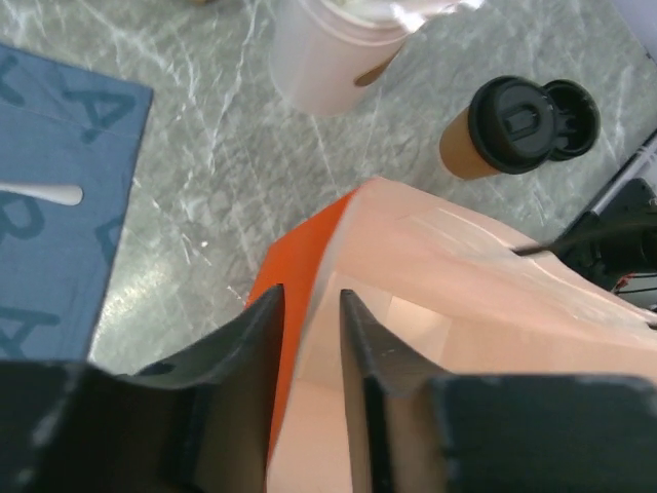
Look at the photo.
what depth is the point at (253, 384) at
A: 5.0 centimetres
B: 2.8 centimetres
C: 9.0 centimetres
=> C
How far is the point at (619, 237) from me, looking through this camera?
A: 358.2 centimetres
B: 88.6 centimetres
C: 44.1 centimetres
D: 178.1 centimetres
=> C
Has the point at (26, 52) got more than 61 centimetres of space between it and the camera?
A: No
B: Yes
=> A
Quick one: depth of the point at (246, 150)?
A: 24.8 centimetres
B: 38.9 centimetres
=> B
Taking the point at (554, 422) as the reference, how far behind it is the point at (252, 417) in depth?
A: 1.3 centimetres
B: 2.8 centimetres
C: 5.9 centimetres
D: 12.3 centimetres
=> C
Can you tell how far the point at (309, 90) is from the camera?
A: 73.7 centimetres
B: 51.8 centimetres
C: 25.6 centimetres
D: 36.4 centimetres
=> D
